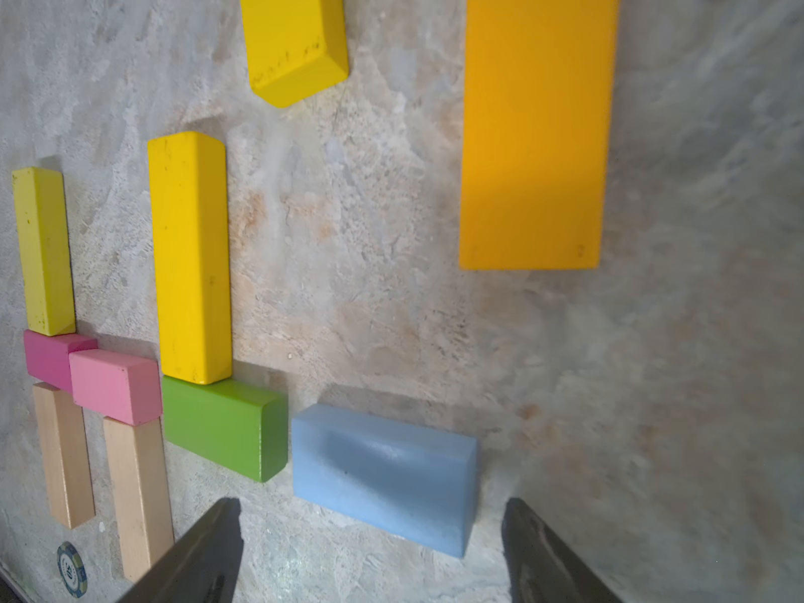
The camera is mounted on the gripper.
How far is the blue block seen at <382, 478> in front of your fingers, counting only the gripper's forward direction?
1.0 cm
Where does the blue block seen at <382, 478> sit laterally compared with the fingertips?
0.4 cm to the right
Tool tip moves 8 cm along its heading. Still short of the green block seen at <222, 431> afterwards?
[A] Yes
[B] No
B
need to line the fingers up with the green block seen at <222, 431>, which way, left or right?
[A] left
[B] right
A
